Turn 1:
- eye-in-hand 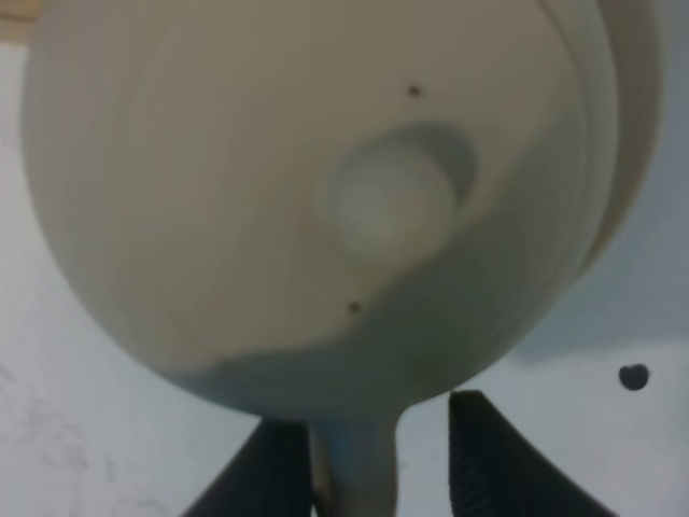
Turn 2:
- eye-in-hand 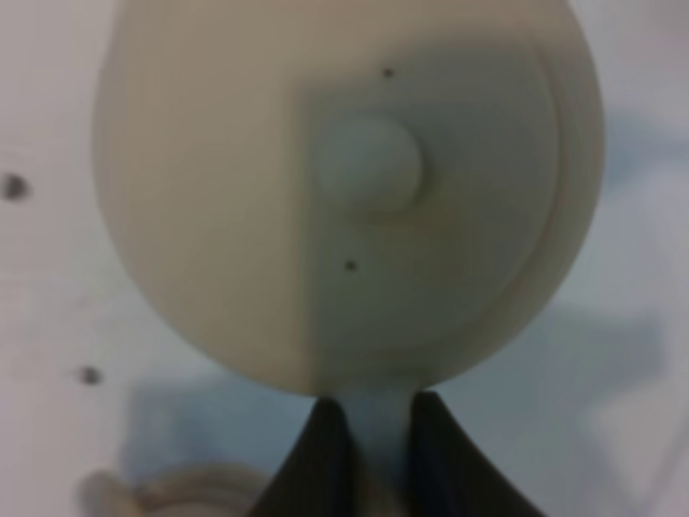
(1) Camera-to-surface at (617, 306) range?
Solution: Approx. 0.272 m
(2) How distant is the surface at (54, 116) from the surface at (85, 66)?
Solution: Approx. 0.020 m
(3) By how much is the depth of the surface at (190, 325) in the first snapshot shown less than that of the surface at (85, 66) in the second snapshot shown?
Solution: 0.123 m
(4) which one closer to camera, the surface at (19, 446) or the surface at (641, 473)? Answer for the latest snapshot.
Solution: The surface at (19, 446)
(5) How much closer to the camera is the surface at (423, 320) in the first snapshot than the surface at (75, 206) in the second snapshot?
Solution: 0.115 m
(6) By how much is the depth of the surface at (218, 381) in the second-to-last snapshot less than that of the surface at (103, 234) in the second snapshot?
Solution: 0.116 m
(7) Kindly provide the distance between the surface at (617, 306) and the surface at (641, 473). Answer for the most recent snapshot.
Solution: Approx. 0.068 m
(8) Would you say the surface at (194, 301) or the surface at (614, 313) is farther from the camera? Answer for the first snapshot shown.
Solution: The surface at (614, 313)
